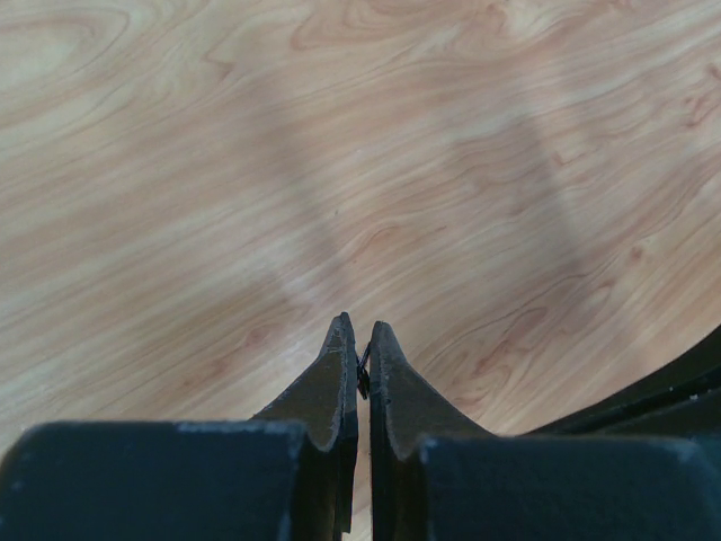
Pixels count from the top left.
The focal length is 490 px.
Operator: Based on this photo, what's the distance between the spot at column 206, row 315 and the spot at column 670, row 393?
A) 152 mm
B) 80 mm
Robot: A
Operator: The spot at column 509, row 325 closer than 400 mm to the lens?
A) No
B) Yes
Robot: B
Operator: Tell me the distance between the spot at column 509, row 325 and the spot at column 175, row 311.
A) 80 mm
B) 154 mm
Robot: B
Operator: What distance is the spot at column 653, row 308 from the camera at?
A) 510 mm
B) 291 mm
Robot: B
